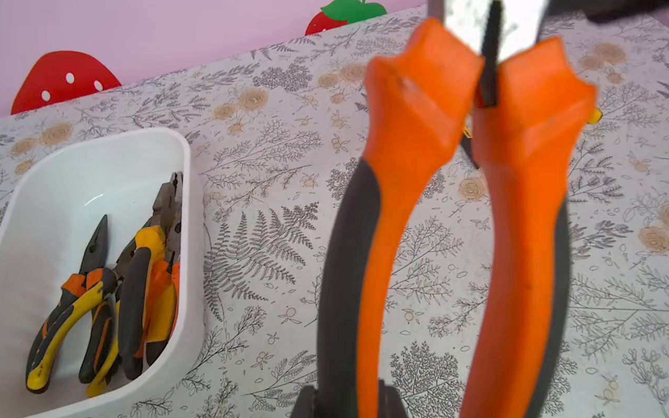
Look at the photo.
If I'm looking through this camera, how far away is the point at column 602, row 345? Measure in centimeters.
~26.3 cm
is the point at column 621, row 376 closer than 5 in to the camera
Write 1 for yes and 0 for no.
0
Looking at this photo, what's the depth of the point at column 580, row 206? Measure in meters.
~0.323 m
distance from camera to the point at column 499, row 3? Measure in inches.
~2.3 in
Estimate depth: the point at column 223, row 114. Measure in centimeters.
~45.1 cm
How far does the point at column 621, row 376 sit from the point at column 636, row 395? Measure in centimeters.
~1.3 cm
